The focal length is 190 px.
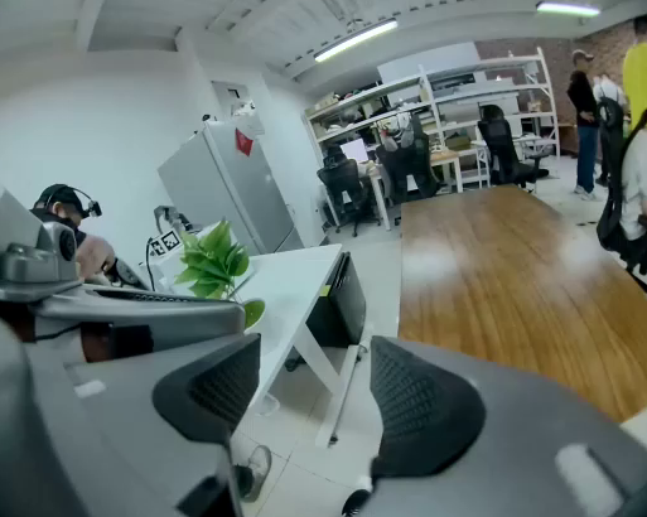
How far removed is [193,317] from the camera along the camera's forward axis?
0.092 m

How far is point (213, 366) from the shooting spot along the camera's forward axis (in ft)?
0.229

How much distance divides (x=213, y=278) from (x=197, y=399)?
306mm

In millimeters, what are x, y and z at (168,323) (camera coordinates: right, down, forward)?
(-79, 35, 80)

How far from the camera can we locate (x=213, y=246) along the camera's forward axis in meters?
0.331

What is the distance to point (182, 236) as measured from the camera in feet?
1.037

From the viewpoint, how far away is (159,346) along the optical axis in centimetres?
7.4

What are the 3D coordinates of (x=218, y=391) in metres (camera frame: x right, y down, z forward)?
(-0.046, 0.061, 0.071)

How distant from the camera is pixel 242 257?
380mm

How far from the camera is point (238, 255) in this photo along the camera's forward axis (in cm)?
37.4

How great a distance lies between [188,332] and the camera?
0.291 feet

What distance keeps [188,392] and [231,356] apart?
0.031 metres

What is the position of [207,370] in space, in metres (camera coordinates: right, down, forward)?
(-0.047, 0.047, 0.066)

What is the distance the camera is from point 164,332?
0.077 metres
